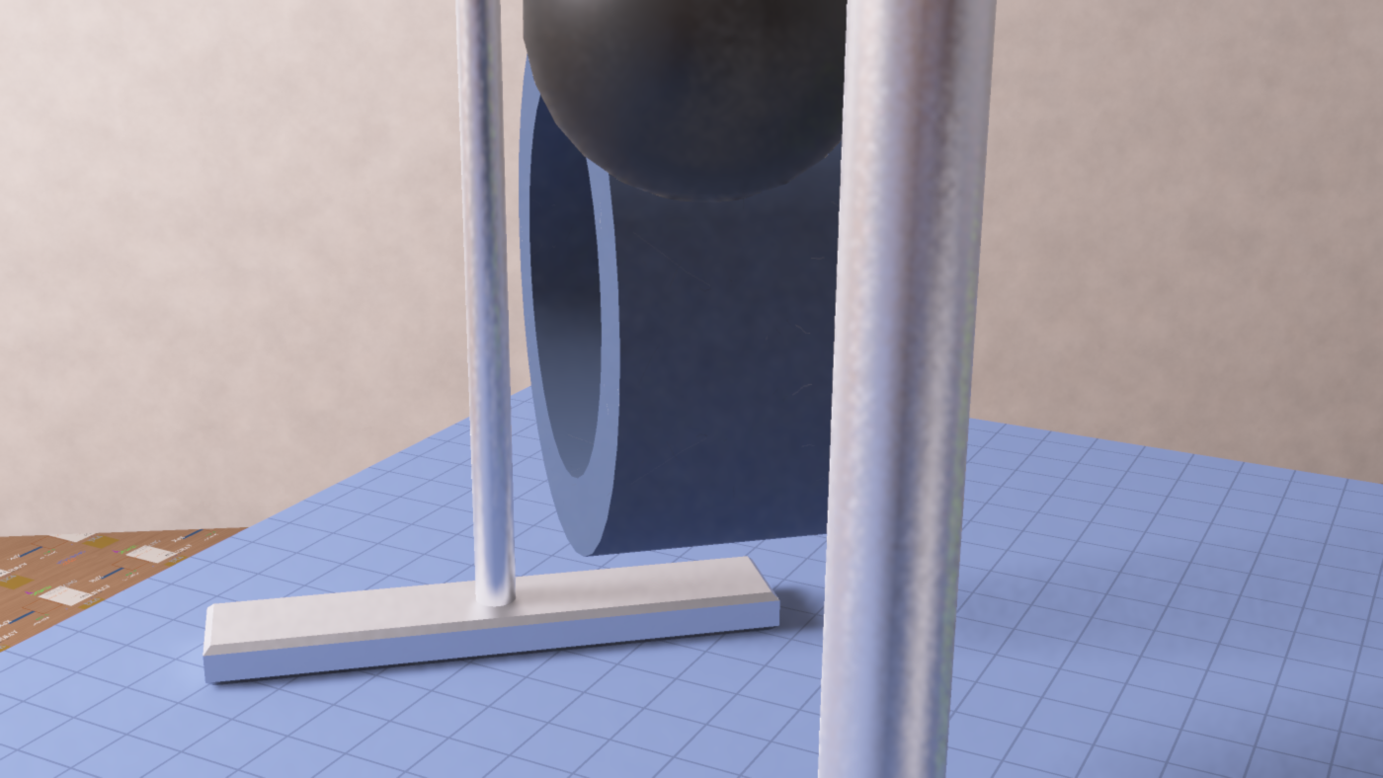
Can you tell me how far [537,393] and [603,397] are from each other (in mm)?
73

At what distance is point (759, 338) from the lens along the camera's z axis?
267 millimetres

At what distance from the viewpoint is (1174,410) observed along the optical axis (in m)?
2.766

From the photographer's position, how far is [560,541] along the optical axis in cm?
53.6

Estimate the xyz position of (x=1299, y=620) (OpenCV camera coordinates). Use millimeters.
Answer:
(180, 69, 485)

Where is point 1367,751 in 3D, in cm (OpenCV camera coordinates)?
(17.1, 9.2, 41.4)

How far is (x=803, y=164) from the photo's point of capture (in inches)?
7.36

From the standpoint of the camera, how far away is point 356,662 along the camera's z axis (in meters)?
0.447

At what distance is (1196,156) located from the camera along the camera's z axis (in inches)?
103.63

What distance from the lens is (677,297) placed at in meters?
0.262

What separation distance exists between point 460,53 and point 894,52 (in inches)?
12.19

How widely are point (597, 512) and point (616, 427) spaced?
0.028 meters

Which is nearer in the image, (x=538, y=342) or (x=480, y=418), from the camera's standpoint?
(x=538, y=342)

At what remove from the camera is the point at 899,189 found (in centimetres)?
12.4

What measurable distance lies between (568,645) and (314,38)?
6.885ft

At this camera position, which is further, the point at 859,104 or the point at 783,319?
the point at 783,319

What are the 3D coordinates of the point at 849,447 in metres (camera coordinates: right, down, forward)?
(0.013, 0.005, 0.133)

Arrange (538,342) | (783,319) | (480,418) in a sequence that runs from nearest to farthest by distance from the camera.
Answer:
(783,319)
(538,342)
(480,418)

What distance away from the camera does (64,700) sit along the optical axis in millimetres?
432

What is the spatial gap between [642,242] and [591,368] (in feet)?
0.291

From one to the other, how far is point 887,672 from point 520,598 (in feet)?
1.109

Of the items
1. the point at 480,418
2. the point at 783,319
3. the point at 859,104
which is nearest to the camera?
the point at 859,104
